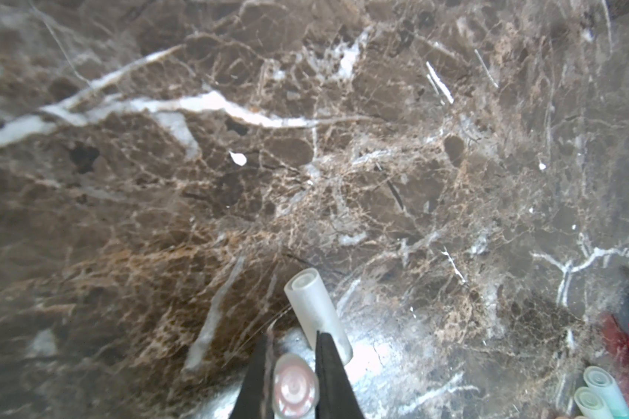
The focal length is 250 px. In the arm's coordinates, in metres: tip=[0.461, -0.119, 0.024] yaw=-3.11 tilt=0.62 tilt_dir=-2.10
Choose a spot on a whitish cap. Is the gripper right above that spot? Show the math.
Whitish cap: pixel (317, 315)
Where the gripper would land: (285, 335)
Offset right in the image ≈ 0.008 m
Offset up in the image ≈ 0.011 m
Image right, in the arm's axes = (cos(yaw), sin(yaw)) = (cos(-3.11), sin(-3.11)) = (-1.000, -0.032)
Image up, in the arm's axes = (-sin(yaw), cos(yaw)) = (0.032, -1.000)
Move = offset right · image right + offset up · image up = 0.008 · (-1.000, -0.032) + 0.011 · (0.032, -1.000) = (-0.008, -0.011) m
Goal = tip + move = (0.461, -0.119) + (-0.008, -0.011) = (0.453, -0.130) m
Length of the move = √((-0.008)² + (-0.011)²) = 0.014 m
Lined up (within 0.02 m)? 0.014 < 0.02, so yes
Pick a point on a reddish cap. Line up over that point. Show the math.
Reddish cap: pixel (294, 386)
Where the gripper would land: (285, 335)
Offset right in the image ≈ -0.010 m (measured in the arm's xy plane; from this camera angle, the point appears right of the landing spot)
Offset up in the image ≈ 0.003 m
Image right, in the arm's axes = (cos(yaw), sin(yaw)) = (cos(-3.11), sin(-3.11)) = (-1.000, -0.032)
Image up, in the arm's axes = (-sin(yaw), cos(yaw)) = (0.032, -1.000)
Move = offset right · image right + offset up · image up = -0.010 · (-1.000, -0.032) + 0.003 · (0.032, -1.000) = (0.010, -0.003) m
Goal = tip + move = (0.461, -0.119) + (0.010, -0.003) = (0.471, -0.122) m
Length of the move = √(0.010² + (-0.003)²) = 0.010 m
Already lined up (within 0.02 m)? 0.010 < 0.02, so yes
